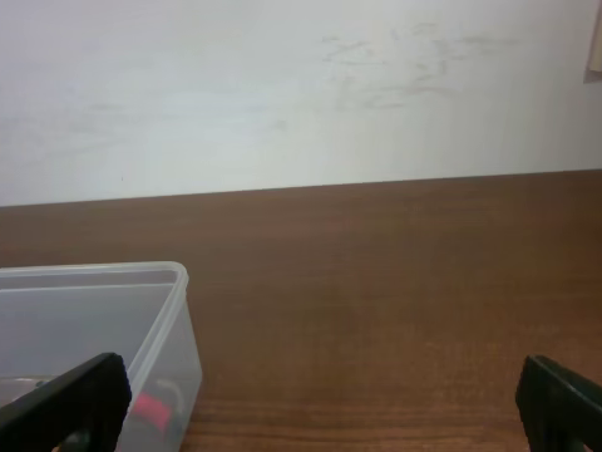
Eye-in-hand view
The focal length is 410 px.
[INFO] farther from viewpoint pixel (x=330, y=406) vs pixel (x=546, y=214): pixel (x=546, y=214)
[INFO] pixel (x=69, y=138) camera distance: 633 mm
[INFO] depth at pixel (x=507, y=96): 545 mm
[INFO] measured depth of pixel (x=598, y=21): 485 mm
